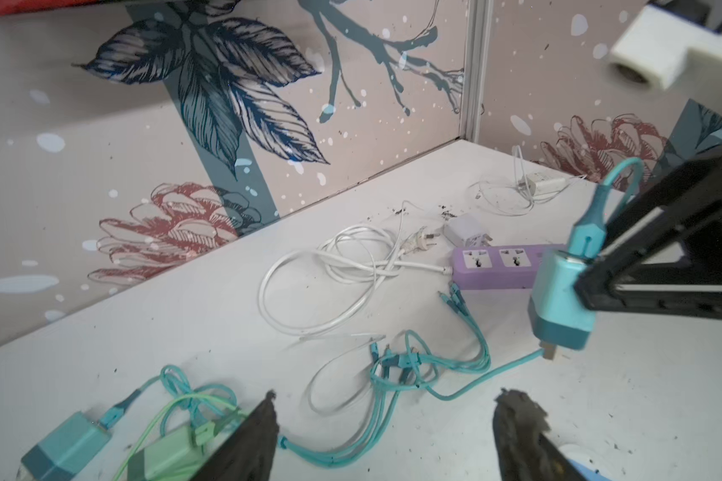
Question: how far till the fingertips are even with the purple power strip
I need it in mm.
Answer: 261 mm

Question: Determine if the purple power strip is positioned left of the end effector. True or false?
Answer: false

